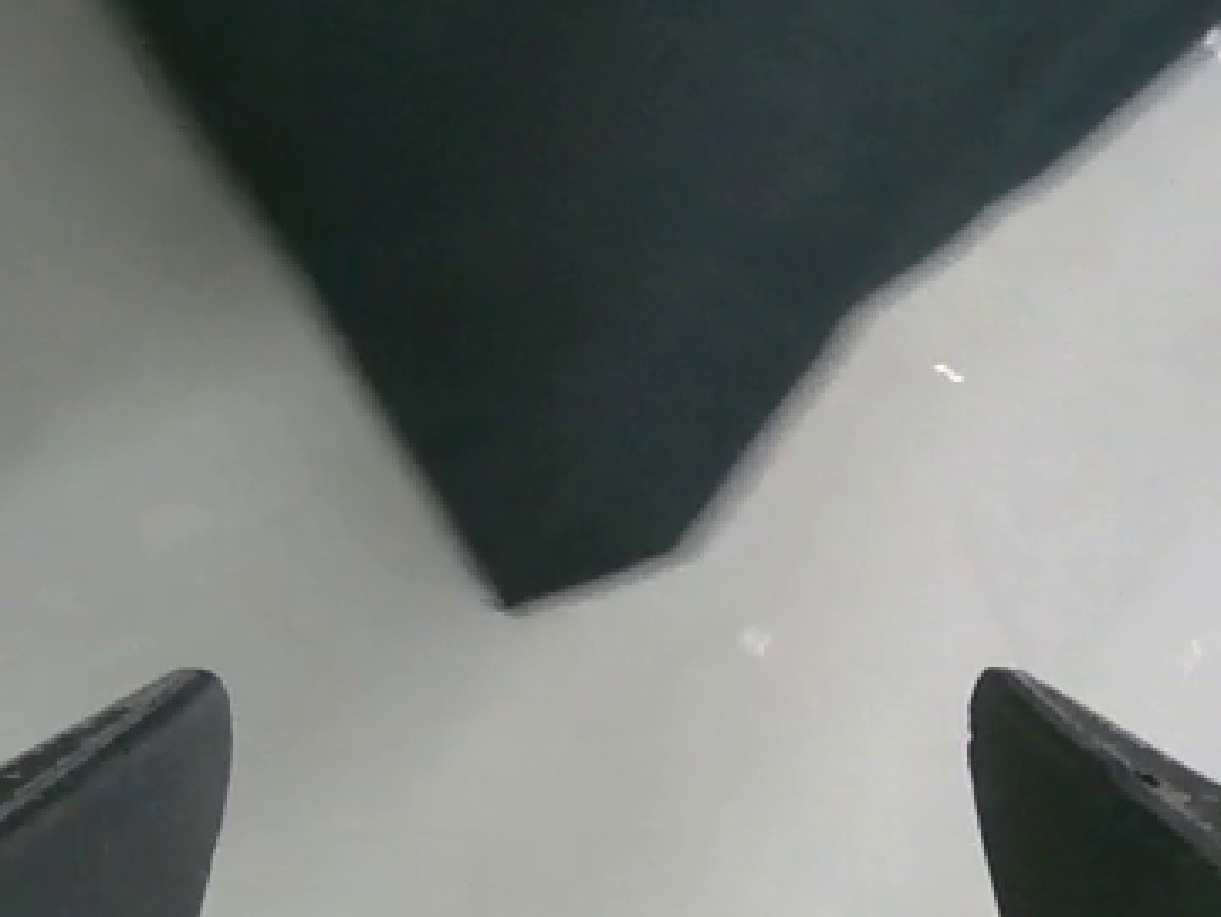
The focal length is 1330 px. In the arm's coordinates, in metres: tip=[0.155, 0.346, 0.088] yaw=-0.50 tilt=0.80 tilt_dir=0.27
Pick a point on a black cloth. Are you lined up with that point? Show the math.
Black cloth: pixel (610, 28)
Where the gripper would land if lowered vertically: (303, 505)
Error right in the picture ≈ 0.047 m
Error up in the picture ≈ 0.070 m
Picture right, in the arm's axes = (cos(yaw), sin(yaw)) = (cos(-0.50), sin(-0.50)) = (0.878, -0.479)
Picture up, in the arm's axes = (-sin(yaw), cos(yaw)) = (0.479, 0.878)
Move = error right × picture right + error up × picture up = 0.047 × (0.878, -0.479) + 0.070 × (0.479, 0.878) = (0.075, 0.039) m
Target = tip + move = (0.155, 0.346) + (0.075, 0.039) = (0.230, 0.385) m
Distance to move = √(0.075² + 0.039²) = 0.085 m
Lined up (within 0.02 m)? 0.085 ≥ 0.02, so no
